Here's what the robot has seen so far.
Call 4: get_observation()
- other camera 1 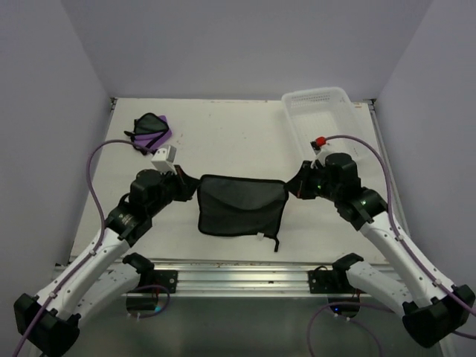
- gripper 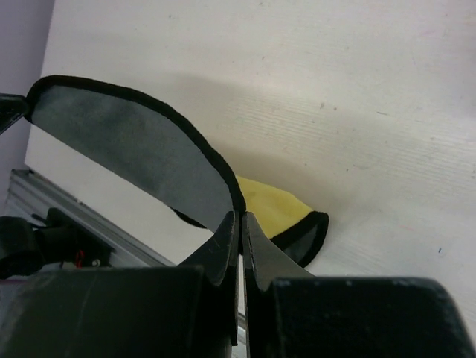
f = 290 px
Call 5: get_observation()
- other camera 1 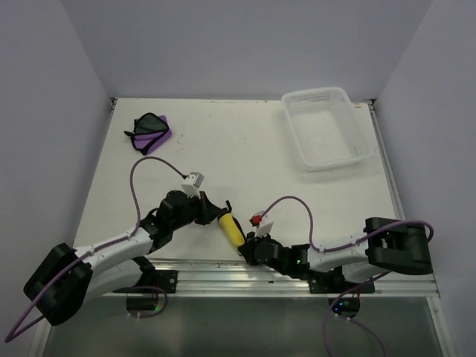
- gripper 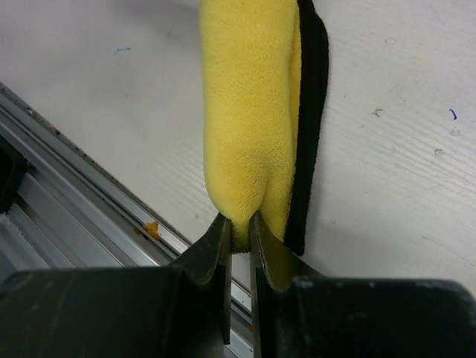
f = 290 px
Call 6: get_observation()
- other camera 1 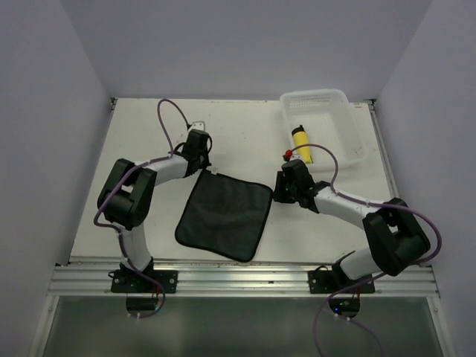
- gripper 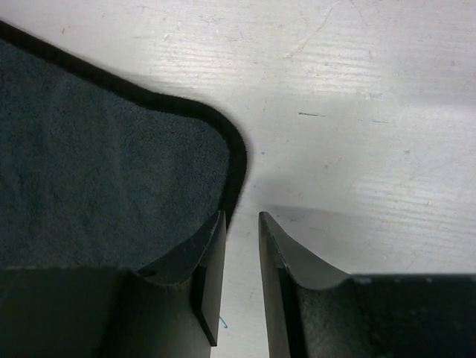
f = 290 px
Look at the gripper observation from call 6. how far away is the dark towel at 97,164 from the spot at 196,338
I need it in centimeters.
16.0cm
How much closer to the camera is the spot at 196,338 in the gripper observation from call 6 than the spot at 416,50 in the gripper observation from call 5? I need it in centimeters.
6.2cm
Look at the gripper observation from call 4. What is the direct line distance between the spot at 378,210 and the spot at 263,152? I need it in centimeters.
14.7cm
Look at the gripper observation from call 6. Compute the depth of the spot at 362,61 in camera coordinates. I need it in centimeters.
13.9cm
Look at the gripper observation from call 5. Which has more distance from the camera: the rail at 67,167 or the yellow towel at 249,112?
the rail
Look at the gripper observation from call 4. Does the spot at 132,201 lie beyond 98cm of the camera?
no
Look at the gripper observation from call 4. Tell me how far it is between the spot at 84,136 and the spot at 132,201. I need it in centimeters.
23.1cm
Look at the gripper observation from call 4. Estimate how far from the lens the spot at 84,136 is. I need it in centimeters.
26.4cm
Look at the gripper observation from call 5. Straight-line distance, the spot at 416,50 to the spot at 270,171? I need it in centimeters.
8.9cm
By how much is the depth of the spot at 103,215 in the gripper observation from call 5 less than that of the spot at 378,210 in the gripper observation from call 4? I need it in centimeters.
8.5cm
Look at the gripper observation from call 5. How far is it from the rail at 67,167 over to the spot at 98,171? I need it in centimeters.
3.5cm
